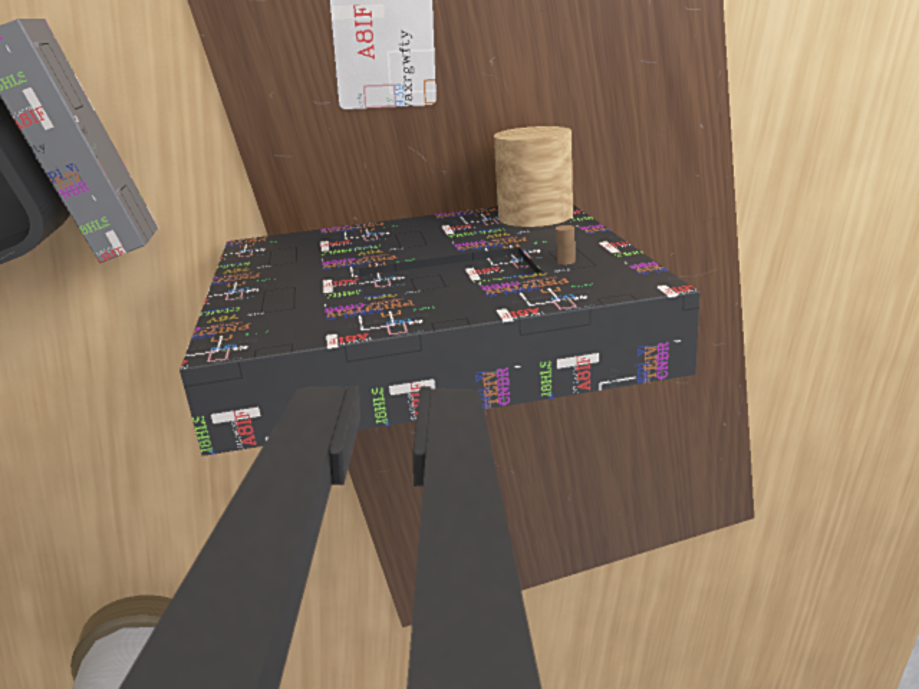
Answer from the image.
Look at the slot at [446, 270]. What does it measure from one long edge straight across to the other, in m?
0.04 m
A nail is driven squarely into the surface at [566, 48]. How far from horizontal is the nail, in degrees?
90°
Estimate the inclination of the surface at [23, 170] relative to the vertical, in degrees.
1°
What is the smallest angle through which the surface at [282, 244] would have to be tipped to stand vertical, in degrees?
0°
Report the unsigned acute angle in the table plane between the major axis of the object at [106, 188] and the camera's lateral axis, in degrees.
71°
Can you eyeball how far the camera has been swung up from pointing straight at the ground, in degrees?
26°
